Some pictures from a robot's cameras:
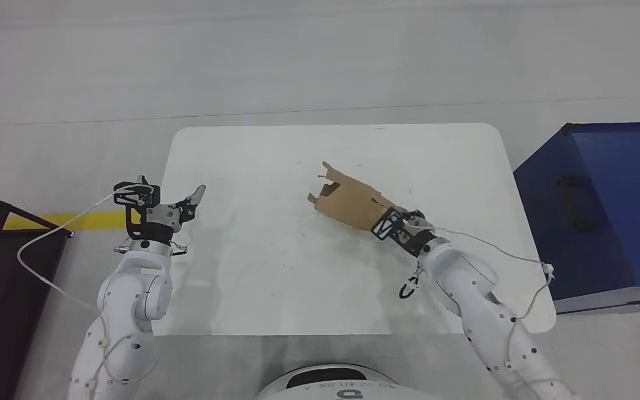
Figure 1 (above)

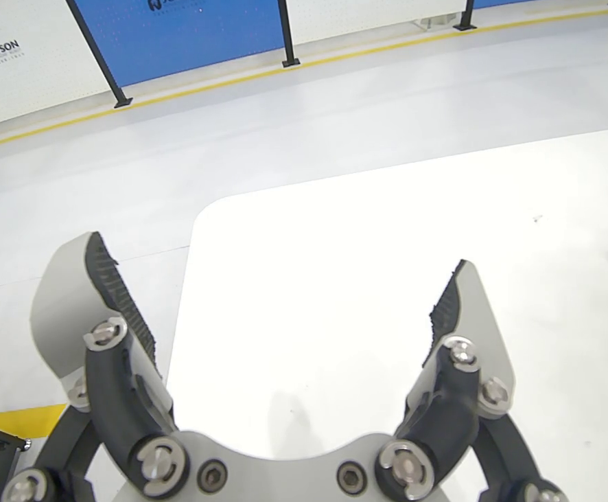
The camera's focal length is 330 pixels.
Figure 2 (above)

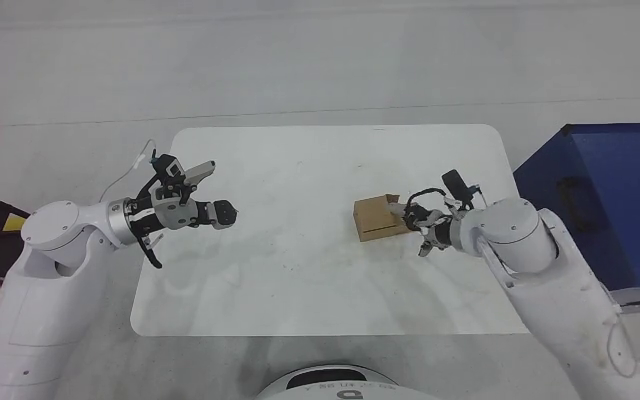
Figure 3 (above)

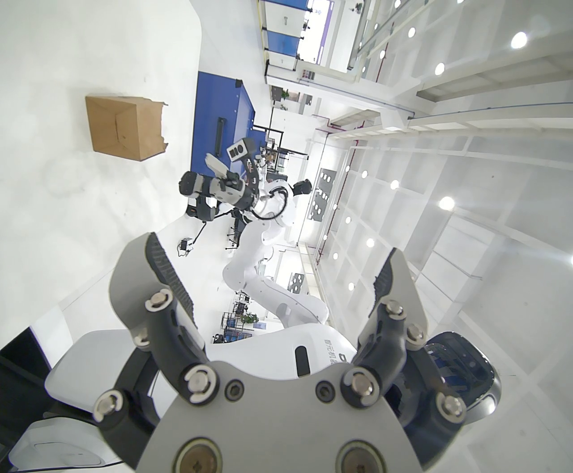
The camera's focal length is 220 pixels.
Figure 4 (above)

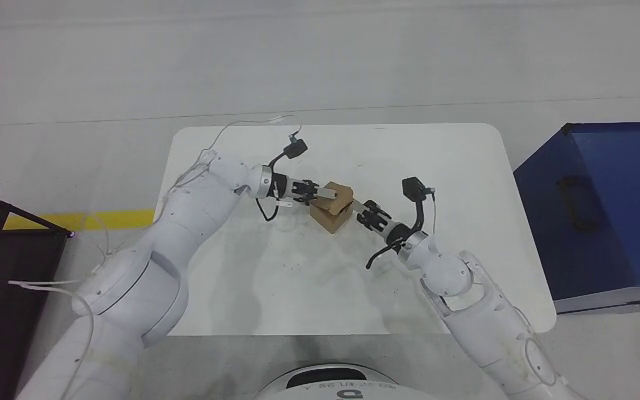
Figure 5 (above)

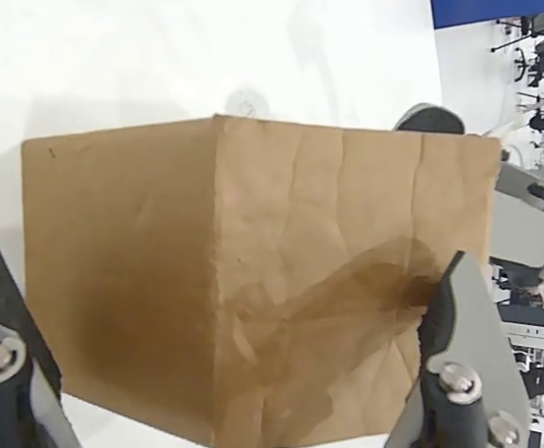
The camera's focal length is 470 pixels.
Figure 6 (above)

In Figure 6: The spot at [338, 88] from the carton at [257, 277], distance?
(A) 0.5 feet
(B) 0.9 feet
B
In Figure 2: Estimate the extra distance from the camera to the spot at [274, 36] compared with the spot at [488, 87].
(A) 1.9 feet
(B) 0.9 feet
A
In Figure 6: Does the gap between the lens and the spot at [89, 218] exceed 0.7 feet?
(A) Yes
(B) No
B
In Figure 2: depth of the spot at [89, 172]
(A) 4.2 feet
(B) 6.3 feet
B
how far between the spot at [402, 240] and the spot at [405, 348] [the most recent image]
0.1 feet
